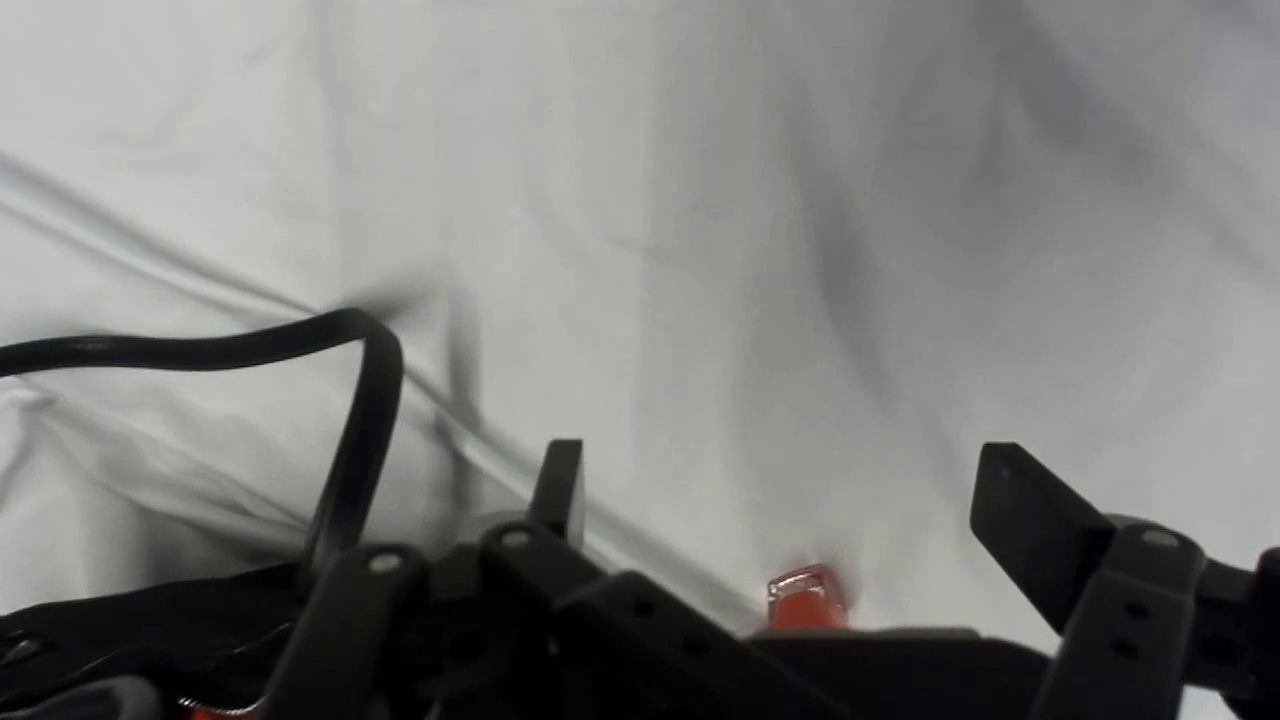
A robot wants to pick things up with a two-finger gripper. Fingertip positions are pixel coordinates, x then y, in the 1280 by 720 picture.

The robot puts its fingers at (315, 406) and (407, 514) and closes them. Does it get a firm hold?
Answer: Yes

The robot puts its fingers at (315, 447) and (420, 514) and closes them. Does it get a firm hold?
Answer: Yes

